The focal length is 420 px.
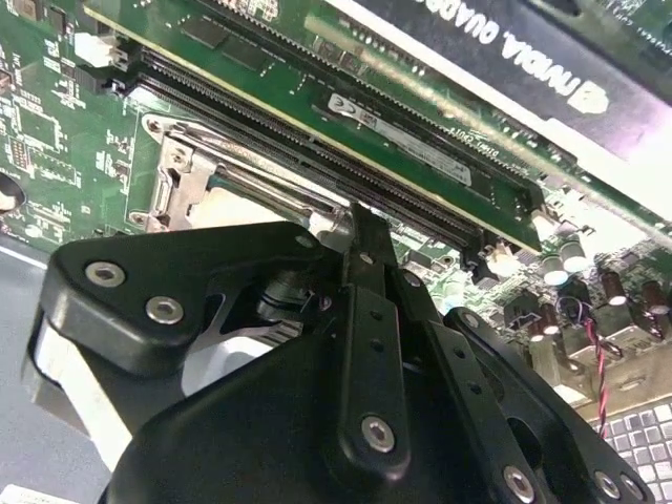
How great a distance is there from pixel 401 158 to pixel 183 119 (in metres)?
0.084

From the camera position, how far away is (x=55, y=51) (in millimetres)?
142

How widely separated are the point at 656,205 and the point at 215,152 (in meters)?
0.135

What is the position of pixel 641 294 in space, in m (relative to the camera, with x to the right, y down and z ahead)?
(0.123, 0.018, 0.165)

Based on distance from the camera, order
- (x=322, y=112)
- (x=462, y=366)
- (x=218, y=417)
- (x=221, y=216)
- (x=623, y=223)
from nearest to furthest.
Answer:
(x=218, y=417) → (x=462, y=366) → (x=322, y=112) → (x=623, y=223) → (x=221, y=216)

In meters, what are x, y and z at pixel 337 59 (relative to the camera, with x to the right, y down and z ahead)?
(0.001, -0.057, 0.125)

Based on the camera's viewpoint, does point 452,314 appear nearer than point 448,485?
No

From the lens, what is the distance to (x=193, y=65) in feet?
0.327

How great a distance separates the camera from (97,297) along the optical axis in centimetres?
6.9

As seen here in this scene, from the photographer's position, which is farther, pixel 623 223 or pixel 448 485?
pixel 623 223

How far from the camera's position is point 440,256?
0.176 metres

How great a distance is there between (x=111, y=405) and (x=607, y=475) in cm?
9.3

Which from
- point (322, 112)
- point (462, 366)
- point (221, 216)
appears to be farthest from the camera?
point (221, 216)

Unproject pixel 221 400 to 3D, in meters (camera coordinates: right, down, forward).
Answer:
(-0.018, 0.024, 0.066)

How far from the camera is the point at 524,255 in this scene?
14.2 cm

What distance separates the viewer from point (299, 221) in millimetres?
168

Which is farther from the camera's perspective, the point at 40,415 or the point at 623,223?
the point at 40,415

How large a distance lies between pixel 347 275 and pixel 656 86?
7.6 cm

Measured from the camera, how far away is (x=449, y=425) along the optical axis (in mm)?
78

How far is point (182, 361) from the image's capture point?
7.5 cm

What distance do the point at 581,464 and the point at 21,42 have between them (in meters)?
0.203

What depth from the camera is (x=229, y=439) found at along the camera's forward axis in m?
0.061

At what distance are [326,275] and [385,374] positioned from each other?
4.7 cm
